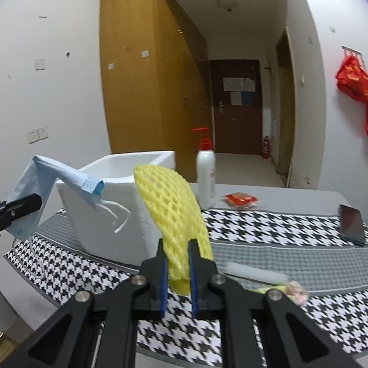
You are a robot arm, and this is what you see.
Using depth, how far is the point at (295,283) from the point at (226,170)? Roughly is fine. Just about 286cm.
I'm trying to figure out if the white foam strip @ (256,275) or the point at (244,106) is closer to the camera. Which? The nearer one is the white foam strip @ (256,275).
Distance, the white foam strip @ (256,275) to the red packet @ (241,200)? Roughly is fine. Looks like 23cm.
depth of the red packet @ (241,200)
Roughly is fine. 45cm.
The point at (284,238): more than 19cm from the lens or not? Yes.
Can you tell how far the point at (226,170) is from the camera? Roughly is fine. It's roughly 298cm from the lens.
